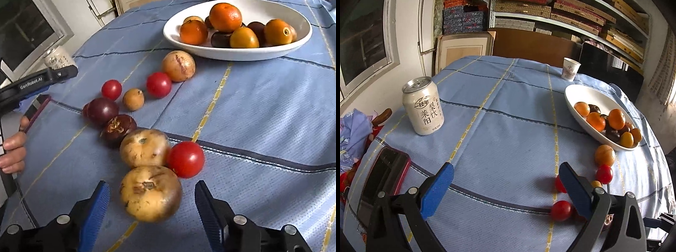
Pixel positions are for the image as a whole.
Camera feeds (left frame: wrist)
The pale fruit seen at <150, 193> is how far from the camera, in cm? The camera is 11.6 centimeters from the pale fruit seen at <150, 193>.
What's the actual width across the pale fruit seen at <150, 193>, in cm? roughly 4.3 centimeters
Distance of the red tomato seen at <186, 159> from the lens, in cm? Looks like 13.4 centimeters.
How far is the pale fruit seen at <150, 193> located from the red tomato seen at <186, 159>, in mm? Estimated: 38 millimeters.
